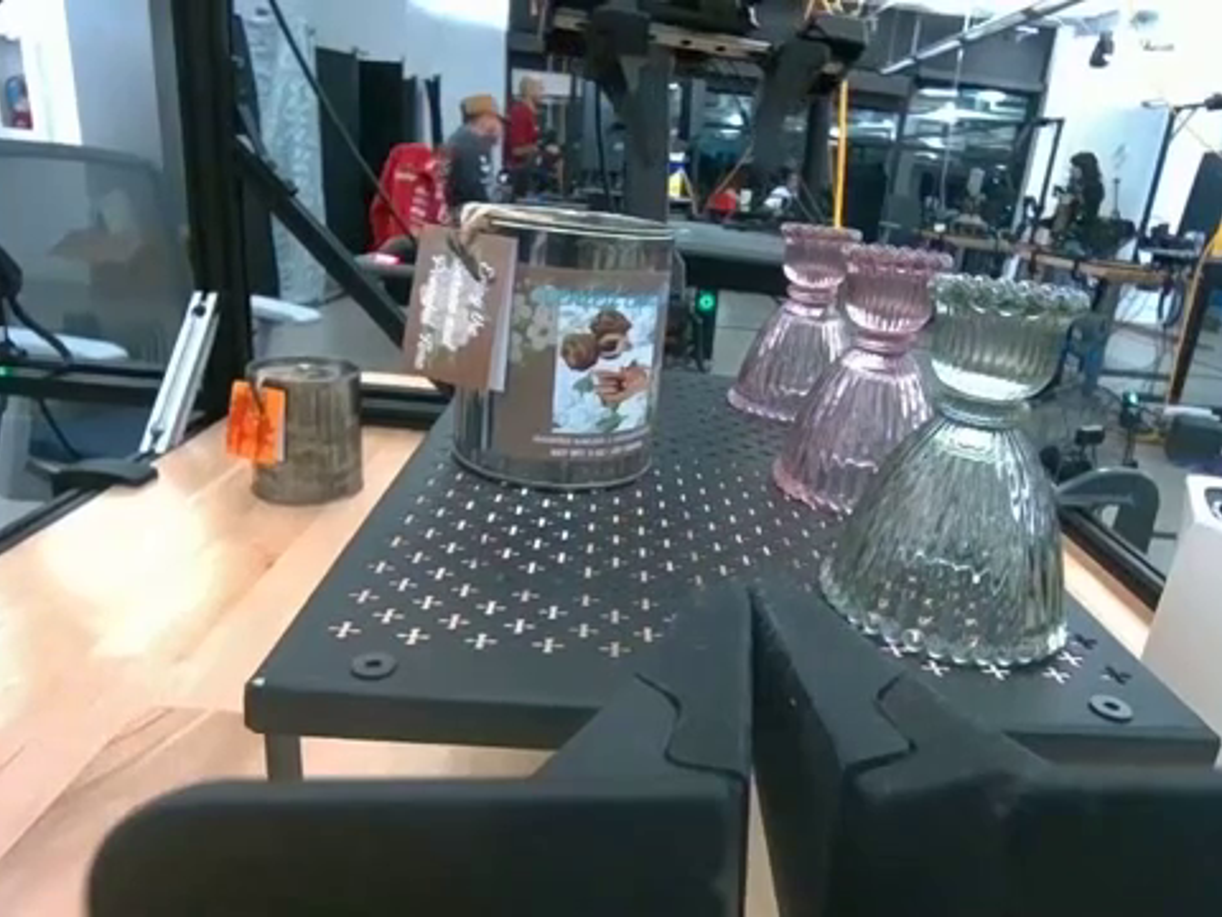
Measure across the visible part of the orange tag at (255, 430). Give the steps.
True size ≈ 4.9 cm
Edge pixels: (255, 390), (255, 462)
Size in pixels = 462 - 390 = 72 px
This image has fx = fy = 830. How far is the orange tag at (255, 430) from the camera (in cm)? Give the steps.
Distance = focal length * true size / size in pixels = 830 * 4.9 / 72 = 56.5 cm
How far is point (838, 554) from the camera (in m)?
0.236
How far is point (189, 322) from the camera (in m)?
0.700
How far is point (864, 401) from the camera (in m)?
0.301
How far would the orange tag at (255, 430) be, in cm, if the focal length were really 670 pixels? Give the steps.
Distance = focal length * true size / size in pixels = 670 * 4.9 / 72 = 45.6 cm
